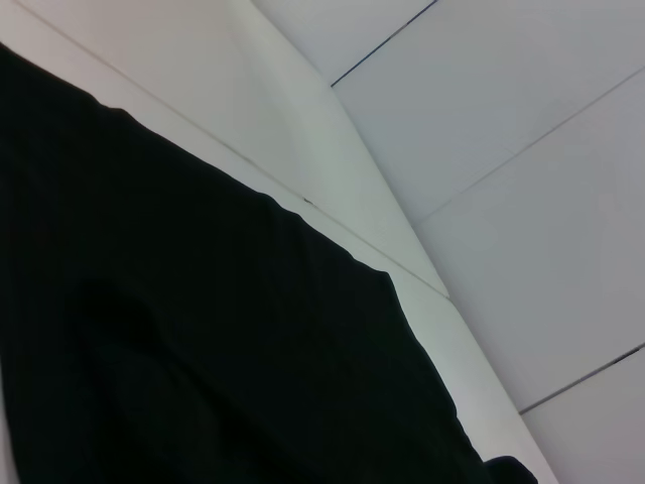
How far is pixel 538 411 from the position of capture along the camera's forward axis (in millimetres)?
968

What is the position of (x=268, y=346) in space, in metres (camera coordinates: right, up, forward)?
(-0.030, -0.064, 0.393)

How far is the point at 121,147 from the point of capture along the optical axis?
1.271 feet

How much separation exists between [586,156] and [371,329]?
65.6 cm

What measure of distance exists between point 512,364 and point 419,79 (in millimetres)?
594

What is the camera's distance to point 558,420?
94.9 centimetres

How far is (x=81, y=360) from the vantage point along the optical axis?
0.838 feet

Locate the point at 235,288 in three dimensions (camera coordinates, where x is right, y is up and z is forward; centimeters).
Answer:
(-5.2, -2.8, 40.1)

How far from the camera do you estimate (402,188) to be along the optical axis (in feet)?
3.95

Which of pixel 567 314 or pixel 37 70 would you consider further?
pixel 567 314

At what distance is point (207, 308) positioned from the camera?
0.36 metres

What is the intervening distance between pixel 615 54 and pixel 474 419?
0.70 m

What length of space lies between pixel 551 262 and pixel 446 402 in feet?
1.63

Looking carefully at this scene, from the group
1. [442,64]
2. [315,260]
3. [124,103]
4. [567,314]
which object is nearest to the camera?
[124,103]

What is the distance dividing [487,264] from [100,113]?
819 mm

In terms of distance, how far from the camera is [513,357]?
1010mm

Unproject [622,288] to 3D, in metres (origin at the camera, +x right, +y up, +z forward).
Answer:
(0.470, -0.066, 0.952)

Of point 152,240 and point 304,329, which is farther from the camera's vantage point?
point 304,329

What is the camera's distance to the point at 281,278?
1.522 ft

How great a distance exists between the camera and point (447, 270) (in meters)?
1.11

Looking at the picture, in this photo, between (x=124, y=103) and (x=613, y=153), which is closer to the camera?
(x=124, y=103)

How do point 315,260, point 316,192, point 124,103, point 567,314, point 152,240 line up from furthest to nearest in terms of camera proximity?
point 567,314 → point 316,192 → point 315,260 → point 124,103 → point 152,240

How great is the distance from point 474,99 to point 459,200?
20.2cm
